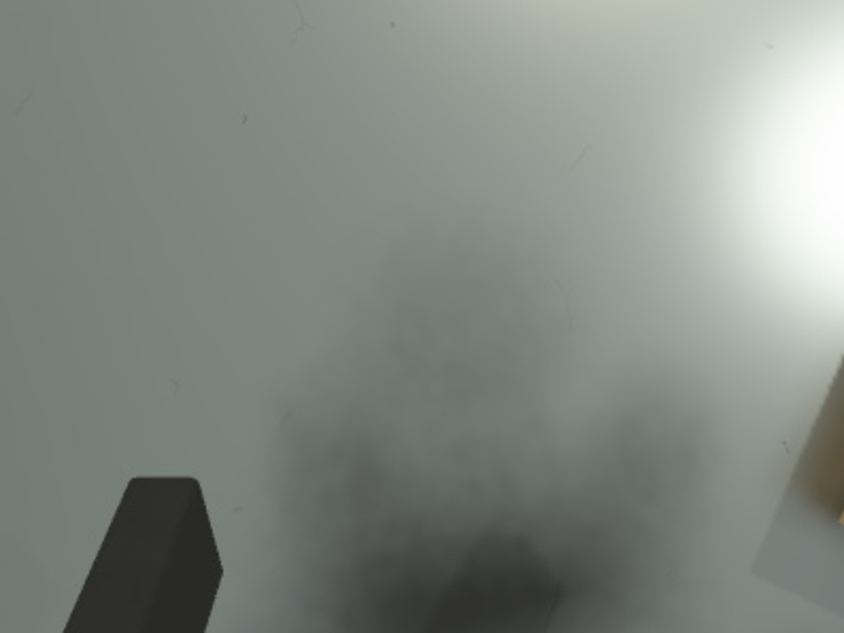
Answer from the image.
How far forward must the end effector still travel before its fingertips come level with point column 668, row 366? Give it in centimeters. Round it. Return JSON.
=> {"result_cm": 7}
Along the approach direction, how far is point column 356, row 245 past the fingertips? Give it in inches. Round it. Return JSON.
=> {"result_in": 3}
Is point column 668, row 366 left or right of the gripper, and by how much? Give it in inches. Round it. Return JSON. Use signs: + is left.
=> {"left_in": -1}
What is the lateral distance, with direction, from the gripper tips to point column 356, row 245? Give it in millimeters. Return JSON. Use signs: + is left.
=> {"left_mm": 38}
